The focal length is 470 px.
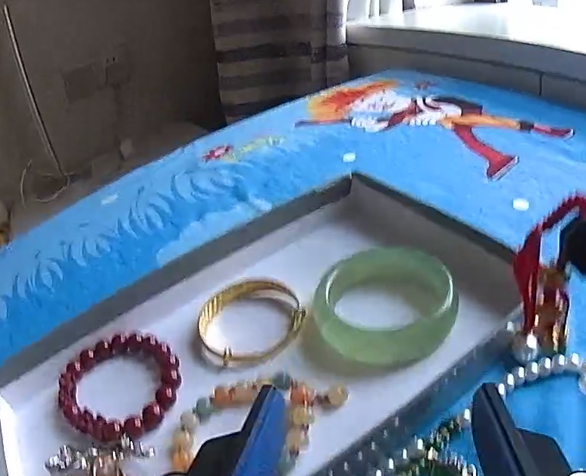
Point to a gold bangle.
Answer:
[249, 320]

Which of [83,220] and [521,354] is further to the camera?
[83,220]

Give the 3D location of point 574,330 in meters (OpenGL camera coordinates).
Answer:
(0.149, -0.048, -0.214)

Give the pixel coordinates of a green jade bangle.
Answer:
(384, 305)

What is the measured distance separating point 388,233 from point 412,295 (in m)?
0.067

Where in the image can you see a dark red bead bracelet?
(119,386)

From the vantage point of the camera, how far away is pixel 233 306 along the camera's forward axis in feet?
0.933

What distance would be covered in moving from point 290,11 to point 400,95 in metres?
0.465

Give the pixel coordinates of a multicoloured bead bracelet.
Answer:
(229,398)

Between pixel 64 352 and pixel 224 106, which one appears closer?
pixel 64 352

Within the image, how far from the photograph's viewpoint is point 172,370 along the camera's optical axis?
0.784 ft

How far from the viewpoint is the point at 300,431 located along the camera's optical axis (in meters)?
0.191

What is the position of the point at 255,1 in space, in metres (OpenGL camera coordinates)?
(-0.098, 0.499, -0.903)

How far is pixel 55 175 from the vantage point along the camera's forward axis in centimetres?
105.5

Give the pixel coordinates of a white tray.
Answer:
(259,246)

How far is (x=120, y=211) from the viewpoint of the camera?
1.476 feet

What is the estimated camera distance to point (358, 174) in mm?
330

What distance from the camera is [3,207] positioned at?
1.029 meters

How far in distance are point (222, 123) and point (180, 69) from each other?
194 millimetres

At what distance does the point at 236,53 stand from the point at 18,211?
2.072ft

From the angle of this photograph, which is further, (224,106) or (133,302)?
(224,106)

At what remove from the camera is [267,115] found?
0.594 metres
